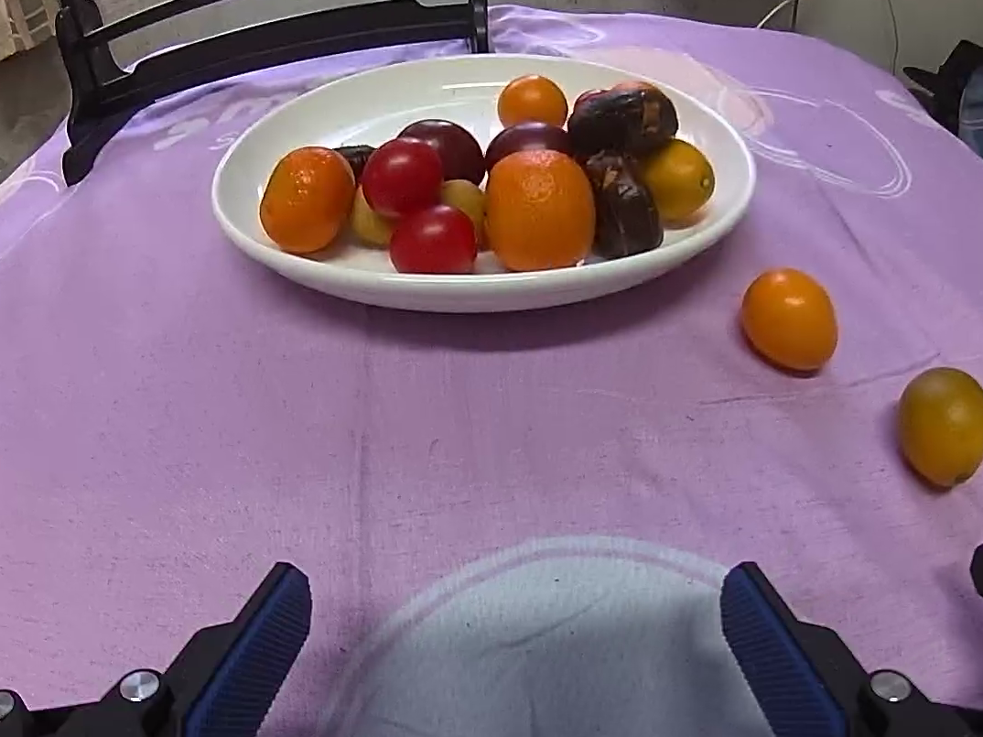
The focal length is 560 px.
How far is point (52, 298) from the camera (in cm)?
21.8
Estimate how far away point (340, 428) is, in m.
0.173
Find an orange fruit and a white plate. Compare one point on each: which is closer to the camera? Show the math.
Orange fruit: at (540, 200), depth ≈ 17.7 cm
White plate: at (362, 109), depth ≈ 29.3 cm
Comparison: 17.7 < 29.3
Answer: orange fruit
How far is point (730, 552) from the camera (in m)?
0.148
